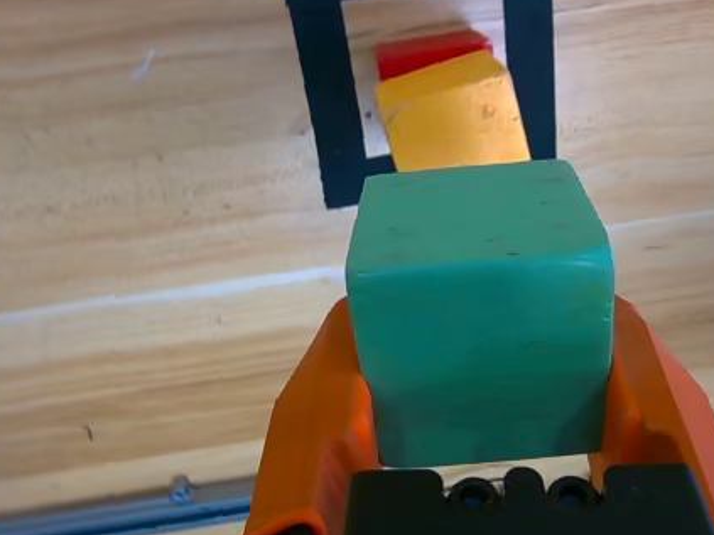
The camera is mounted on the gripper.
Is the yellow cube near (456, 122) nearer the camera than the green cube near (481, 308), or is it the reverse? the green cube
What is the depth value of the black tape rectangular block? roughly 26.2 cm
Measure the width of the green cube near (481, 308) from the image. roughly 4.2 cm
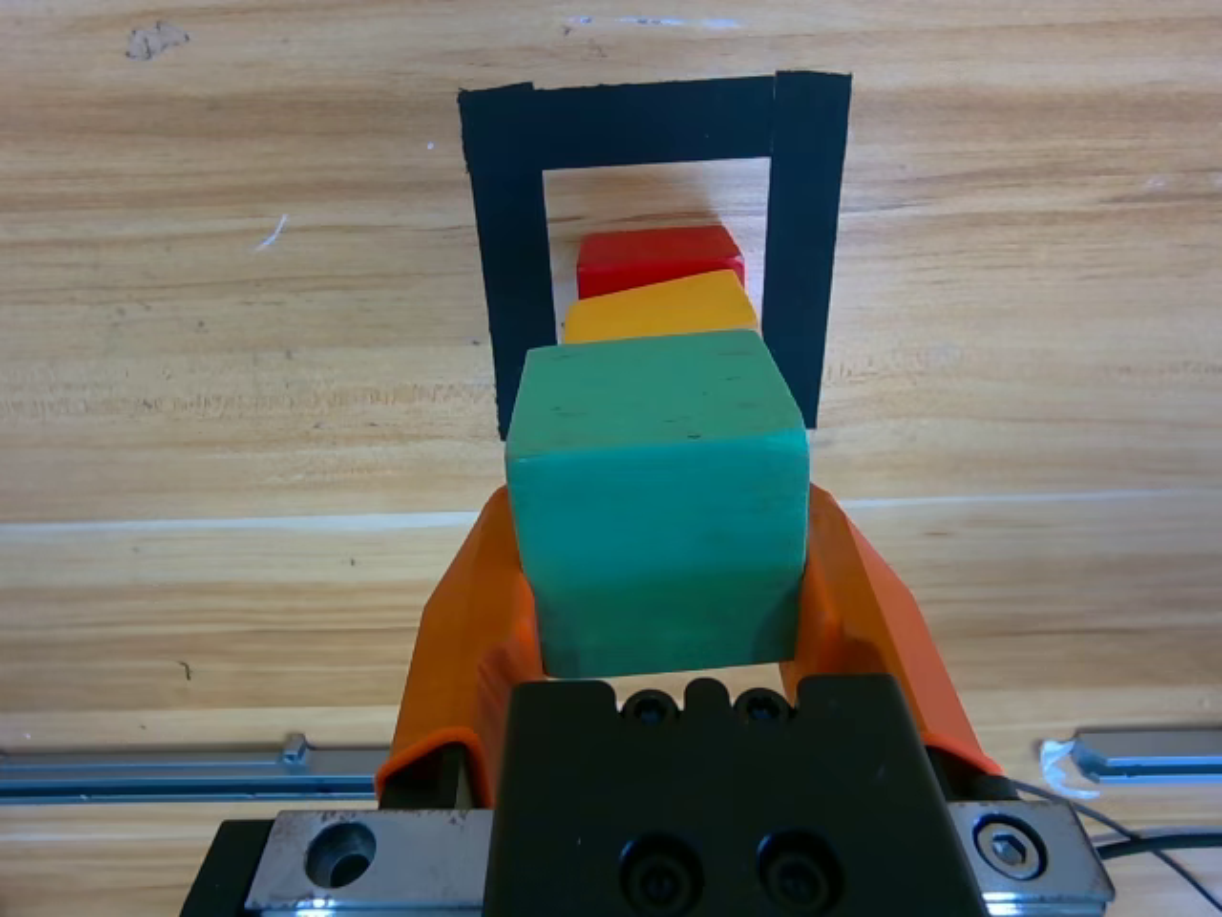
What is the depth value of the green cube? roughly 11.0 cm
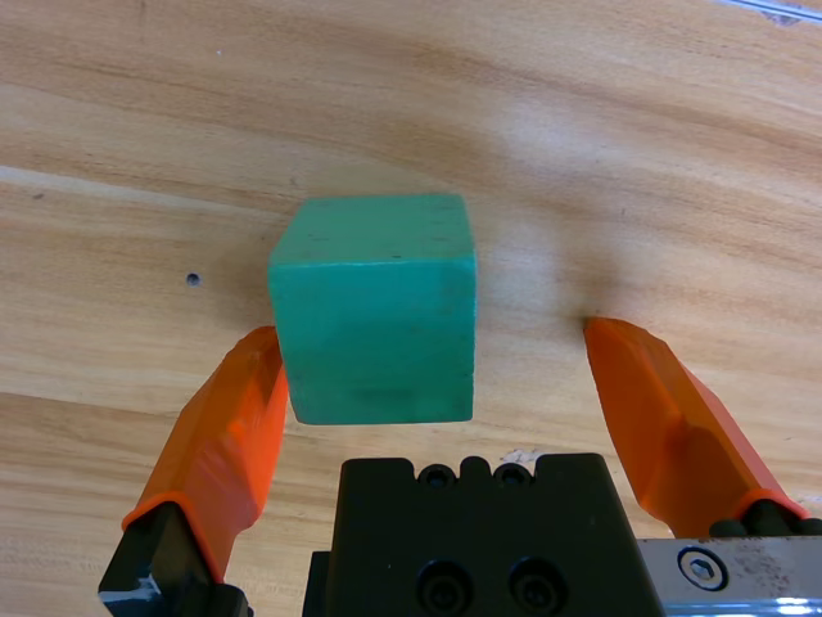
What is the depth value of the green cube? roughly 9.9 cm
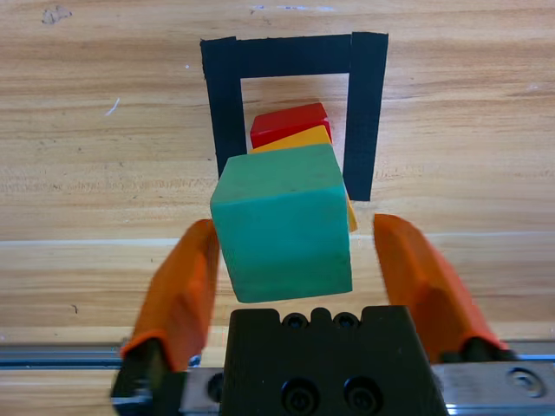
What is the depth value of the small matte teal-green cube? roughly 10.9 cm
